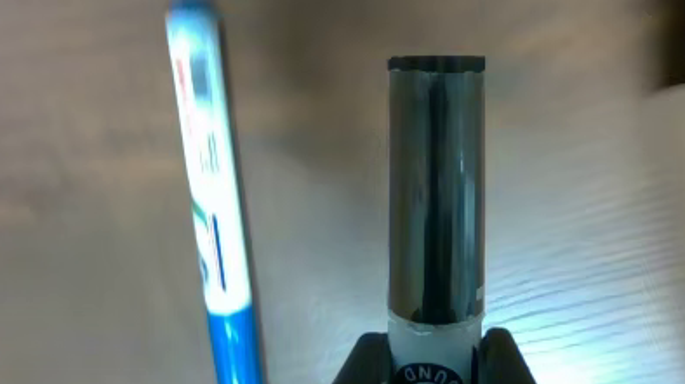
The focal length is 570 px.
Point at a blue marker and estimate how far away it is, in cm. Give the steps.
Pixel: (193, 16)
Opposite edges: (193, 212), (240, 206)
Apparent span = √((240 - 193)² + (212 - 206)²) = 47 px
True span ≈ 1.5 cm
Distance = focal length × true span / apparent span = 570 × 1.5 / 47 = 18.2 cm
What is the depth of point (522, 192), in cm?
20.4
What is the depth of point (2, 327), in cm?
20.1
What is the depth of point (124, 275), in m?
0.201
